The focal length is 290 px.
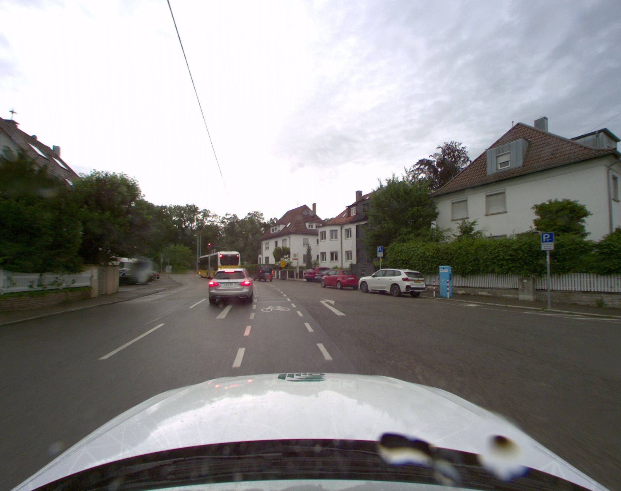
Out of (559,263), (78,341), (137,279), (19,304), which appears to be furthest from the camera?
(137,279)

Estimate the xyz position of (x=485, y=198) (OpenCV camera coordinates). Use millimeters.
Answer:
(12665, -3292, 21828)

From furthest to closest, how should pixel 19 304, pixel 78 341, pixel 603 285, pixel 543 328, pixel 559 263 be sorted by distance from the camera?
1. pixel 559 263
2. pixel 603 285
3. pixel 19 304
4. pixel 543 328
5. pixel 78 341

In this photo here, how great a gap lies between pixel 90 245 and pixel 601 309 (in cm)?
2417

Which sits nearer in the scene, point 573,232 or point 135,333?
point 135,333

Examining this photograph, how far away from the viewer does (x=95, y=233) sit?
1524 cm

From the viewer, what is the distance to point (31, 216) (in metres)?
10.9

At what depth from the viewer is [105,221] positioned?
15021 millimetres

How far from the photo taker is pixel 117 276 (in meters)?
18.0

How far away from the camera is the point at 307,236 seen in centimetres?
5179

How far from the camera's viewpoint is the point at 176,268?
69596mm

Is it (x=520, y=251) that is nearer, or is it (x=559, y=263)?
(x=559, y=263)

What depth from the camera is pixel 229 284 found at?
35.3ft

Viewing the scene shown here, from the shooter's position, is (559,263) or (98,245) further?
(98,245)

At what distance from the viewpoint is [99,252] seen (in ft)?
52.6

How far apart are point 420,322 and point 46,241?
14.2m

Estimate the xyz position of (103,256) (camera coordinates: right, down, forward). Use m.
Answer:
(-12.39, 0.65, 16.58)

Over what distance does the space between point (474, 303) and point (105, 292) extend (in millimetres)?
19924

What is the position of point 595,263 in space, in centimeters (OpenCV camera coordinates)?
(1233, 81, 1306)

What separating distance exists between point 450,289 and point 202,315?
14011 mm

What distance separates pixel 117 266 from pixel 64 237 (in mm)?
6442

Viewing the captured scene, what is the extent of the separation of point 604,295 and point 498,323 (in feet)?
30.2

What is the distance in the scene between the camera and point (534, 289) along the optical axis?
47.6 feet
